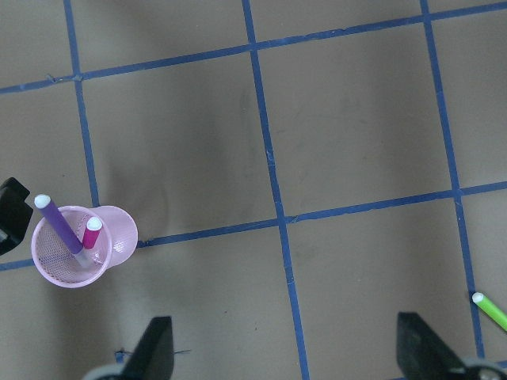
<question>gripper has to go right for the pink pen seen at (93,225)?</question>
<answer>No.</answer>
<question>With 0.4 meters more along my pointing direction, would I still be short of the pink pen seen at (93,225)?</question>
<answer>No.</answer>
